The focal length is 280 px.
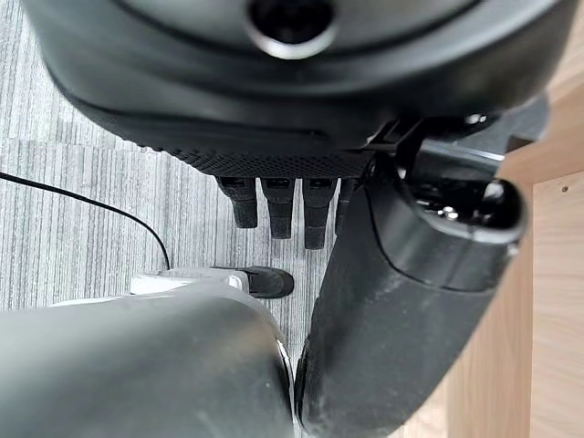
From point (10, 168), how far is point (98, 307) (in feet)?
2.197

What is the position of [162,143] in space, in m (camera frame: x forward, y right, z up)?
(0.067, -0.034, 0.021)

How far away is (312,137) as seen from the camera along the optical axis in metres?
0.062

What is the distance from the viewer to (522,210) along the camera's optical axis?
0.177 ft

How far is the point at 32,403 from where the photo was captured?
44 millimetres

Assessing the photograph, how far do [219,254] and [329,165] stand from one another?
53.2 cm

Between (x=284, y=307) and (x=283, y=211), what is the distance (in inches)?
18.08

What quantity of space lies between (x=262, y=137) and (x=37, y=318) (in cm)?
7.5

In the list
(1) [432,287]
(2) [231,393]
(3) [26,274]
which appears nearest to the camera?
(1) [432,287]

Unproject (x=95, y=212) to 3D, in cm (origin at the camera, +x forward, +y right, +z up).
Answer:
(54.0, -40.9, 3.4)

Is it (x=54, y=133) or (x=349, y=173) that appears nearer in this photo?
(x=349, y=173)

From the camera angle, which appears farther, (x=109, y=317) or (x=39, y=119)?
(x=39, y=119)

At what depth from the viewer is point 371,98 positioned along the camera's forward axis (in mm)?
50

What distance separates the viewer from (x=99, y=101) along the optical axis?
5.3cm

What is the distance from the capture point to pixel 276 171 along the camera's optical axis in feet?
0.293

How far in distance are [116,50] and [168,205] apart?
578 millimetres

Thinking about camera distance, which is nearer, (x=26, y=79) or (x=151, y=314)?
(x=151, y=314)

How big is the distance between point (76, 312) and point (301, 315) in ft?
1.830

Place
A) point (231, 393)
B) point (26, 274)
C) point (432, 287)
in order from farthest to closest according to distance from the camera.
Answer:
1. point (26, 274)
2. point (231, 393)
3. point (432, 287)

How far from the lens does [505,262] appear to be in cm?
5.1

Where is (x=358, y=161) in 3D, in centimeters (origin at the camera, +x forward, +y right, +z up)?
(8.1, 1.5, 2.0)

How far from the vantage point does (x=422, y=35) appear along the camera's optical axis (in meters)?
0.042

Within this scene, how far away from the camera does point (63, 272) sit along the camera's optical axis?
52.5 centimetres
